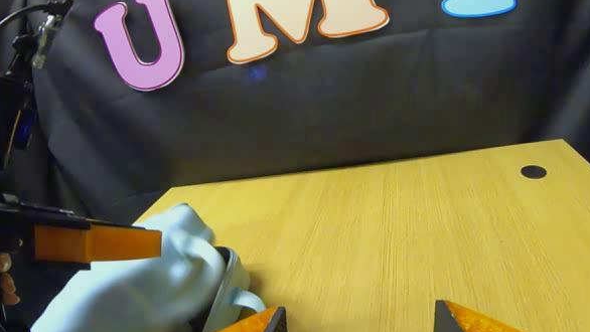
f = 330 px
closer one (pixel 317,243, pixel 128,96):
pixel 317,243
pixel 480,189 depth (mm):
549
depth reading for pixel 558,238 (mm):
367
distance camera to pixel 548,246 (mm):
362
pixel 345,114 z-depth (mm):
728
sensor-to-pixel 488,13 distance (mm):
544
